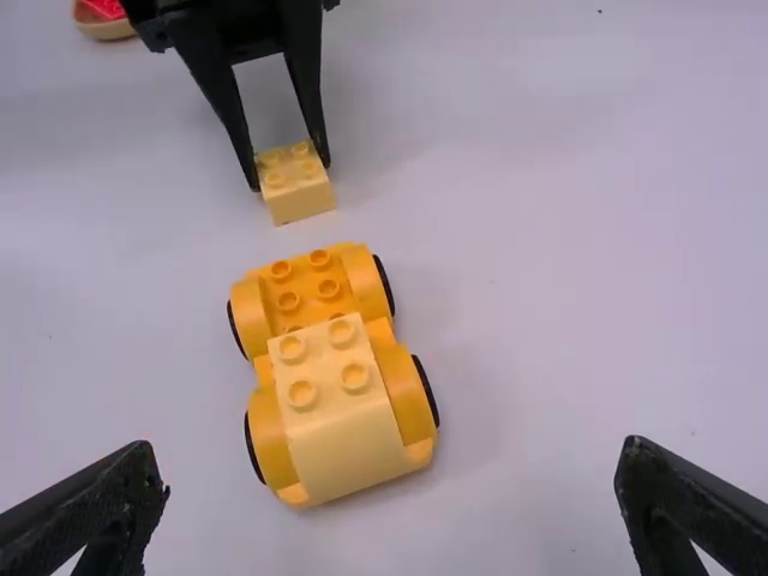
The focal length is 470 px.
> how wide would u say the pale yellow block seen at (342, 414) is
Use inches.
1.2
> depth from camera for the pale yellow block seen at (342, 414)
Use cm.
13.6
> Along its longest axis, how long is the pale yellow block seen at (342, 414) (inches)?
2.0
